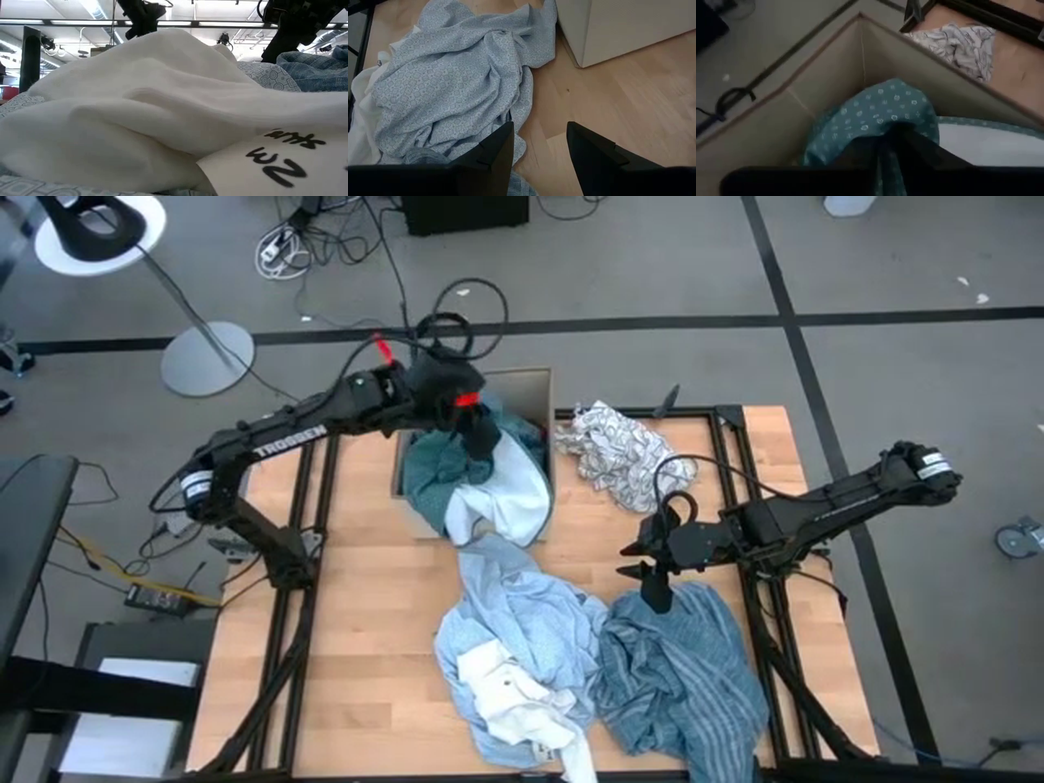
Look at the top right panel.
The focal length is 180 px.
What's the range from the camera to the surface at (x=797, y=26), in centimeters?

roughly 147.3 cm

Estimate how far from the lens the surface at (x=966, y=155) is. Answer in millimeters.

roughly 181 mm

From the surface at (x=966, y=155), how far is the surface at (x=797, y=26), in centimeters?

roughly 162.9 cm

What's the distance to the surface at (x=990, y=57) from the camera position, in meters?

roughly 0.406 m

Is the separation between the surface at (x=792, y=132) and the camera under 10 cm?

no

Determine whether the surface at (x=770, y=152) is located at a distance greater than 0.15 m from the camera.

yes

